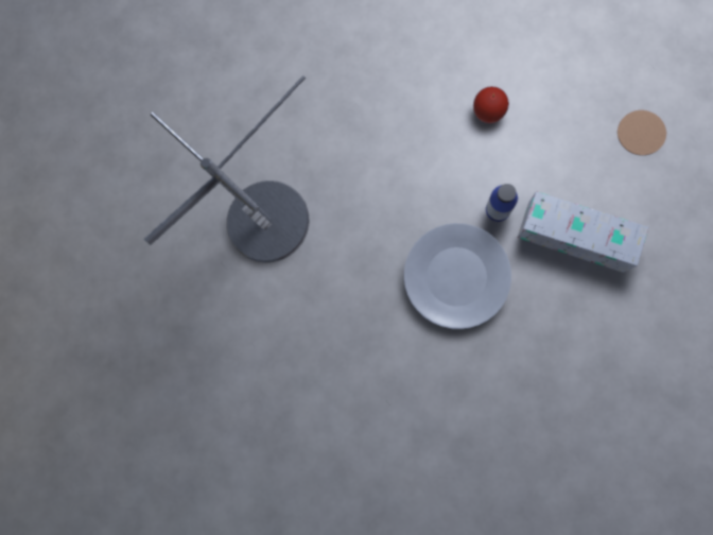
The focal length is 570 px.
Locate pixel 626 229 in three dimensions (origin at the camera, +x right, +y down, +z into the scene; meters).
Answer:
(0.456, -0.064, 0.935)

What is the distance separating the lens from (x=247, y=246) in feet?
3.478

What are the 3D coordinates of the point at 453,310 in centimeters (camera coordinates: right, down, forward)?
(17.5, 7.7, 100.6)

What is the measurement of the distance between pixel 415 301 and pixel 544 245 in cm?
25.6

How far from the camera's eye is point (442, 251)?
102.9 centimetres

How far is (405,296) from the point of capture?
3.368 feet

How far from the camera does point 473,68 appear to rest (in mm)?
1085

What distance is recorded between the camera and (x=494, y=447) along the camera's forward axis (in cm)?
96.7

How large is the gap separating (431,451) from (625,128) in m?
0.687

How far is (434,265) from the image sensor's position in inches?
40.39

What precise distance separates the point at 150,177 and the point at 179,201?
7.9cm

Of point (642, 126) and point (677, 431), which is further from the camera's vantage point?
point (642, 126)

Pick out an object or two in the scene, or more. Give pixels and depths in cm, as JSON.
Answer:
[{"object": "bottle", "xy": [501, 202], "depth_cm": 94.3}, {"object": "coaster", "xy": [641, 133], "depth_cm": 102.4}, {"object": "box", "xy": [583, 233], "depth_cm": 94.2}, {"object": "plate", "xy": [457, 275], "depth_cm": 101.8}]

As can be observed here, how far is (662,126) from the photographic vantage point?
1022mm

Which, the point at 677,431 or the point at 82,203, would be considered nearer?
the point at 677,431

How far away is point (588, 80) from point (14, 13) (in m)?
1.176

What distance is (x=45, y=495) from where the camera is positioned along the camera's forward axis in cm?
103.9
